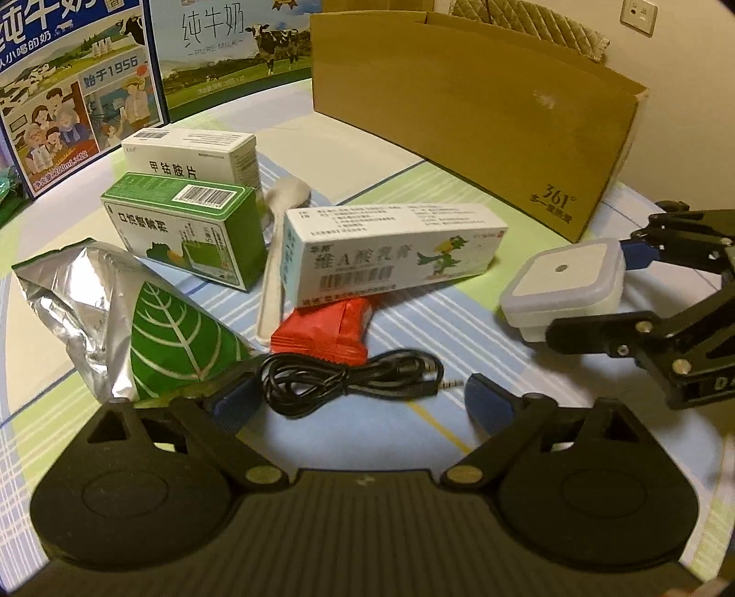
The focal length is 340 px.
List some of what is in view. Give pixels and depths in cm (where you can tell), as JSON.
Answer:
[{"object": "red packet", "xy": [322, 331], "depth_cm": 15.7}, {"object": "foil leaf pouch", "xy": [138, 322], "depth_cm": 12.8}, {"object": "green box", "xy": [184, 230], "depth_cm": 16.9}, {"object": "spoon", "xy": [276, 257]}, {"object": "long white ointment box", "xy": [395, 248], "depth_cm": 15.6}, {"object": "coiled black cable", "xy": [349, 384]}]

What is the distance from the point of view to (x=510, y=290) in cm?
17.0

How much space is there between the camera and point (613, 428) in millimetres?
75

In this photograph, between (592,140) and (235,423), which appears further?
(592,140)

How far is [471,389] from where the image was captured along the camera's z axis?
13.4cm

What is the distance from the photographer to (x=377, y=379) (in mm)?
152

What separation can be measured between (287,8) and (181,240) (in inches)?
17.13

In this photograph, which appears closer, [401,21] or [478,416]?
[478,416]

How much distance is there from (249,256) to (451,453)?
148 mm

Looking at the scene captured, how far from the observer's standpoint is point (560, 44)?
1.734ft

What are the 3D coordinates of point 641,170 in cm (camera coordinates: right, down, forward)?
(68.9, -31.0, 60.5)

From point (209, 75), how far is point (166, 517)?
0.505 meters

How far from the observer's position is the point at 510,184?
0.252 metres

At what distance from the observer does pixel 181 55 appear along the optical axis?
12.53 inches

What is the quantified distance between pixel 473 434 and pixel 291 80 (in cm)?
54.4

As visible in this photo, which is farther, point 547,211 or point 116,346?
point 547,211

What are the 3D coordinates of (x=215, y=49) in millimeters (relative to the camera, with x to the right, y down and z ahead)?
(-205, -334, 346)

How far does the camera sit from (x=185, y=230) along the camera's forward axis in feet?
0.557
